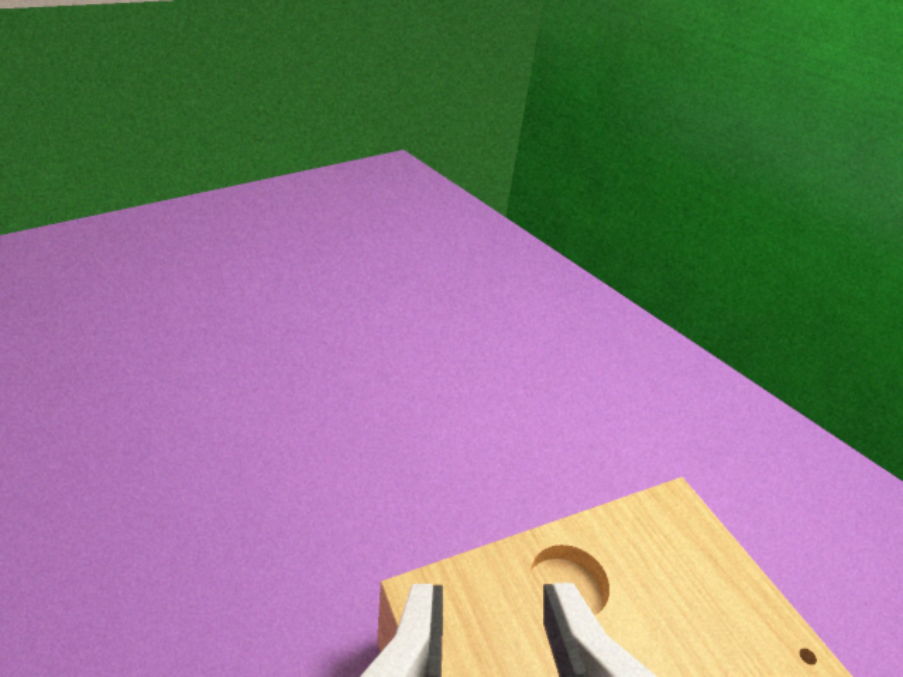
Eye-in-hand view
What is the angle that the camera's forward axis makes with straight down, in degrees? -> 51°
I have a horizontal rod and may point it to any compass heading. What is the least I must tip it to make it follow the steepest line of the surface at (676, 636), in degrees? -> 0°
